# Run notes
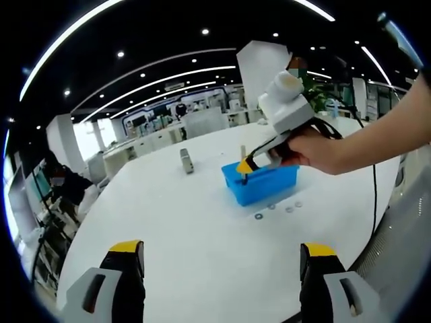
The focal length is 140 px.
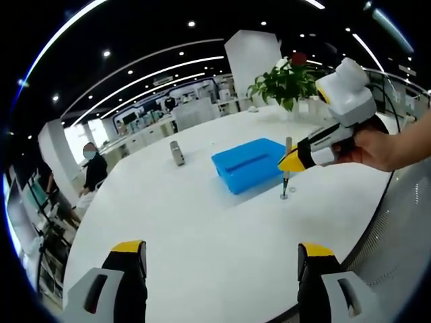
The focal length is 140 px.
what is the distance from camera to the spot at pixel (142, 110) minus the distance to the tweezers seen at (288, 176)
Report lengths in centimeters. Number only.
394.7

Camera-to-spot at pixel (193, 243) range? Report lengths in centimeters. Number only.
22.7

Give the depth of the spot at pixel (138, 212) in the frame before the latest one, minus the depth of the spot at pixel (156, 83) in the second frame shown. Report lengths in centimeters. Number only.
-351.5

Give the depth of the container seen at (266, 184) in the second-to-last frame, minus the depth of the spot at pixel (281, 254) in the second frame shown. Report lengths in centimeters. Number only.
12.9

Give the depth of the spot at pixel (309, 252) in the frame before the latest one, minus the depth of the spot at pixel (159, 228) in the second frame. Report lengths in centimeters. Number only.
-19.8

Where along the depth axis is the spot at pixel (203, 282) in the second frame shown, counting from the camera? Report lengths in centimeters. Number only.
16.2

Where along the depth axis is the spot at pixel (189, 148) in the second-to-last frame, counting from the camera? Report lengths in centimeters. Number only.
83.6

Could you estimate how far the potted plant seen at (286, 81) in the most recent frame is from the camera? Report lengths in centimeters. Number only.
52.2

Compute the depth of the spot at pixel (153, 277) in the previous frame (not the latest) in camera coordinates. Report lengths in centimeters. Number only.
18.2

